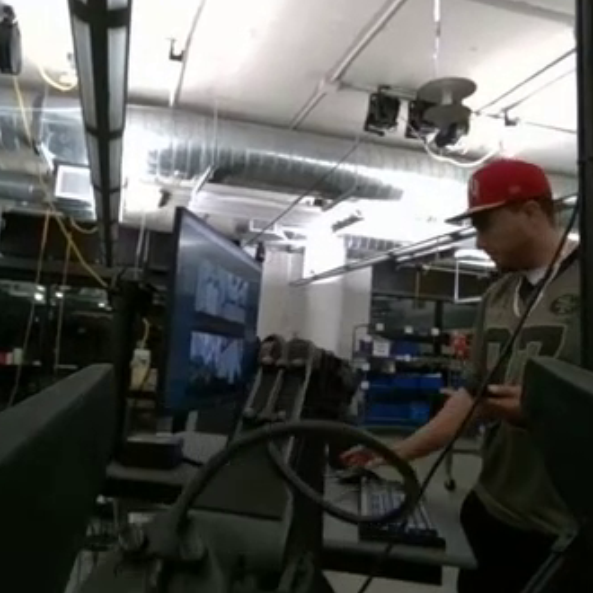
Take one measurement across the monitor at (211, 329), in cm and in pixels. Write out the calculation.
Physical size ~ 41.3 cm
Endpoints: (204, 406), (220, 235)
Apparent size = sqrt((220 - 204)**2 + (406 - 235)**2) = 172 px
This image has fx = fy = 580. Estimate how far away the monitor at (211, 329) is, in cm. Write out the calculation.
Distance = focal length * physical size / apparent size = 580 * 41.3 / 172 = 139.3 cm
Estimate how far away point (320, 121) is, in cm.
452.6
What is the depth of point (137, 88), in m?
4.251
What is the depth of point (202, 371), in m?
1.308
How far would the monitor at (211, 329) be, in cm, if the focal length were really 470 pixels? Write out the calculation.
Distance = focal length * physical size / apparent size = 470 * 41.3 / 172 = 112.9 cm
